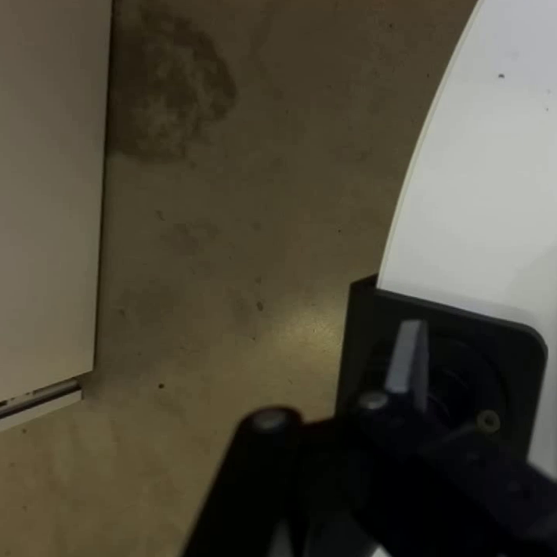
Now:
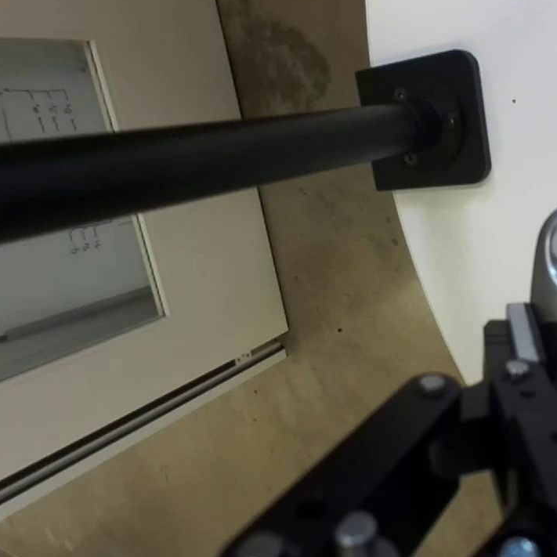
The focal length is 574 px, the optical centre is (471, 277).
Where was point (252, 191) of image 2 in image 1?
[96, 196]
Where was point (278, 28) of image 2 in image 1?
[185, 27]
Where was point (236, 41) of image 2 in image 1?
[126, 21]
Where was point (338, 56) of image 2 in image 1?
[250, 84]
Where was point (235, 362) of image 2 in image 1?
[7, 401]
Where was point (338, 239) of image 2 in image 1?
[191, 283]
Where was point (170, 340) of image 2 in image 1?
out of view
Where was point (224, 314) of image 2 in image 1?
[8, 341]
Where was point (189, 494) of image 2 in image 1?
out of view
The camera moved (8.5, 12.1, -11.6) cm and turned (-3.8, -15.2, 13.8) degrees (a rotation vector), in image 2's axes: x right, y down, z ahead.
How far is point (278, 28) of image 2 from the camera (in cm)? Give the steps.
In image 1: (185, 27)
Lens distortion: small
Corrected for the turn = (185, 27) rotated by (3.8, 15.2, -13.8) degrees = (300, 62)
Disparity in y = 62 − 28 = 34 px
Pixels from centre = 62 − 277 = -215 px
Depth = (focal length × move down − pixels from centre × move ahead) / disparity = (574 × 12.1 − (-215) × (-11.6)) / 34 = (6945.4 − 2494) / 34 = 4451.4 / 34 = 130.9 cm
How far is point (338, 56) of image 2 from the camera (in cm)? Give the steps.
In image 1: (250, 84)
Lens distortion: small
Corrected for the turn = (250, 84) rotated by (3.8, 15.2, -13.8) degrees = (367, 95)
Disparity in y = 95 − 56 = 39 px
Pixels from centre = 95 − 277 = -182 px
Depth = (focal length × move down − pixels from centre × move ahead) / disparity = (574 × 12.1 − (-182) × (-11.6)) / 39 = (6945.4 − 2111.2) / 39 = 4834.2 / 39 = 124.0 cm
